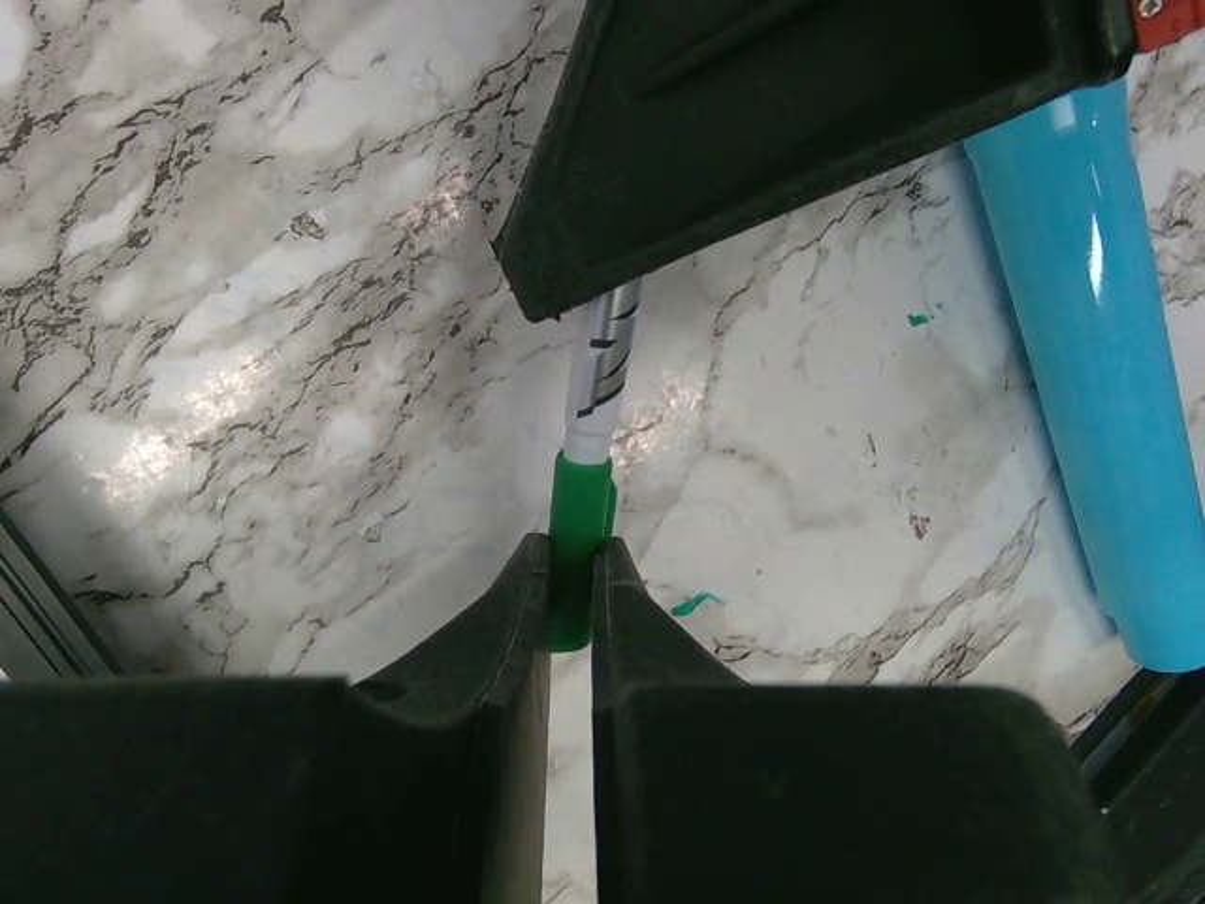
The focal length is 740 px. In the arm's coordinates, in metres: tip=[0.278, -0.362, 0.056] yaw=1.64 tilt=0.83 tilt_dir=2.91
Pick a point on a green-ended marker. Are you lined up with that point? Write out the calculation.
Green-ended marker: at (584, 488)
Spot straight below the gripper: (576, 553)
Gap right in the image ≈ -0.002 m
Gap up in the image ≈ 0.014 m
Image right, in the arm's axes = (cos(yaw), sin(yaw)) = (cos(1.64), sin(1.64)) = (-0.069, 0.998)
Image up, in the arm's axes = (-sin(yaw), cos(yaw)) = (-0.998, -0.069)
Move = gap right × image right + gap up × image up = -0.002 × (-0.069, 0.998) + 0.014 × (-0.998, -0.069) = (-0.014, -0.003) m
New position = tip + move = (0.278, -0.362) + (-0.014, -0.003) = (0.264, -0.365) m
Length of the move = √((-0.014)² + (-0.003)²) = 0.014 m
Lined up (within 0.02 m)? 0.014 < 0.02, so yes
